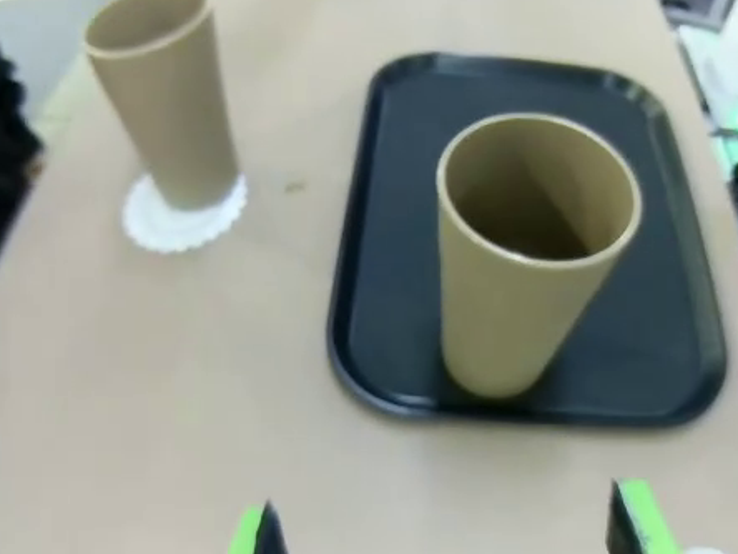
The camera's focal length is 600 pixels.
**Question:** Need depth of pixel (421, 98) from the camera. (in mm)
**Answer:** about 494 mm

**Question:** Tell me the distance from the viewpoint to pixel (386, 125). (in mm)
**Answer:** about 476 mm

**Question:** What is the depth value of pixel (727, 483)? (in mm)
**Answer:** about 310 mm

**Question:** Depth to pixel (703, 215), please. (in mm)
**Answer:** about 425 mm

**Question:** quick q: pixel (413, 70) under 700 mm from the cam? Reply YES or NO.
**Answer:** YES

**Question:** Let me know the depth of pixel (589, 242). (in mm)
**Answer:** about 284 mm

